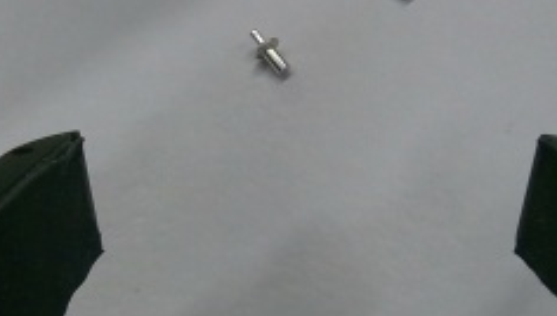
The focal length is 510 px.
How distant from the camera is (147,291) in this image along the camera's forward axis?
0.141 metres

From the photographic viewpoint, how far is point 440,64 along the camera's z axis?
0.535ft

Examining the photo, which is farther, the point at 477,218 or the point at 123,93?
the point at 123,93

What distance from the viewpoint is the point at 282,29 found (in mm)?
176

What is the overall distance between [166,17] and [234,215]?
0.260 feet

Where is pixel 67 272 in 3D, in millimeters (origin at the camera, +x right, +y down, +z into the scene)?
(-36, 20, 86)

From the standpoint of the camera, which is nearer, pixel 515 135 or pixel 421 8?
pixel 515 135

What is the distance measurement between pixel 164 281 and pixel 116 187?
34 millimetres

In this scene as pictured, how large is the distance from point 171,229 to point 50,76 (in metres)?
0.074

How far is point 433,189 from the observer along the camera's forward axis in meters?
0.145

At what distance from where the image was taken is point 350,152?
0.153m

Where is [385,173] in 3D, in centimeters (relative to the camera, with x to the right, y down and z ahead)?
(3.1, 0.5, 14.9)

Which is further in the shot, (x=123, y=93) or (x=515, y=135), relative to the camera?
(x=123, y=93)

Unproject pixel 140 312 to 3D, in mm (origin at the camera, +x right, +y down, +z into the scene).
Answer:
(-38, 43, 139)

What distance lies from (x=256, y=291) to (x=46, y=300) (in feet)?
0.222

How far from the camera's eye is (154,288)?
141 millimetres

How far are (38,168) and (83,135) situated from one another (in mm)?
90

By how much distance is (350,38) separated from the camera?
0.171 metres

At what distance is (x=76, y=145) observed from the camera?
92 millimetres

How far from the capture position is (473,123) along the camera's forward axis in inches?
6.02

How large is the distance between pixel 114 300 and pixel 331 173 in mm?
72
